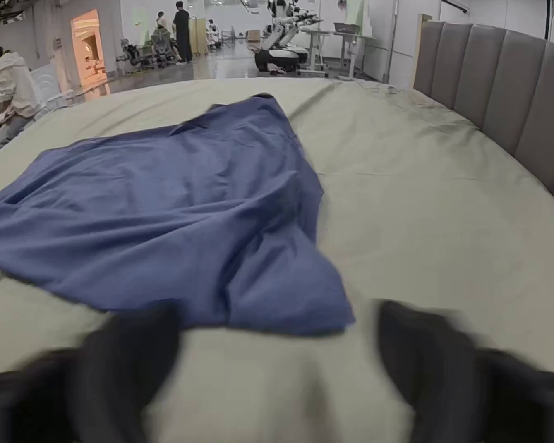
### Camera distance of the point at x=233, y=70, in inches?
148.2

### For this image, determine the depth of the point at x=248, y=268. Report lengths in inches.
7.4

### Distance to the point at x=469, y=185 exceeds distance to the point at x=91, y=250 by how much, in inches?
4.3

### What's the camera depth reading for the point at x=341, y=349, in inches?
6.0

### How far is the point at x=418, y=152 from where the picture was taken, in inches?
14.6

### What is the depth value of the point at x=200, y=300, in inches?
6.8

